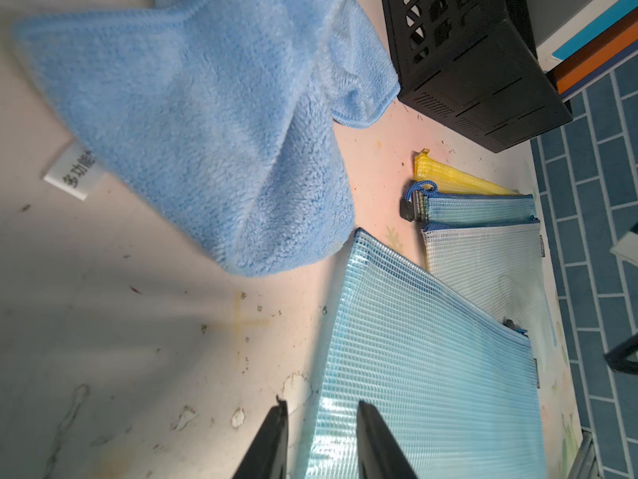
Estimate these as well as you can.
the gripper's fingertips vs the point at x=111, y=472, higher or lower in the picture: Higher.
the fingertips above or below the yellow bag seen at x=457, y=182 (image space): Below.
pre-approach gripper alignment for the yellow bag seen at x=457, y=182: 15cm to the right; 2cm up.
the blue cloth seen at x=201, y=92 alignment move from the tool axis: 5cm to the left; 9cm up.
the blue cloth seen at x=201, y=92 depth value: 11cm.
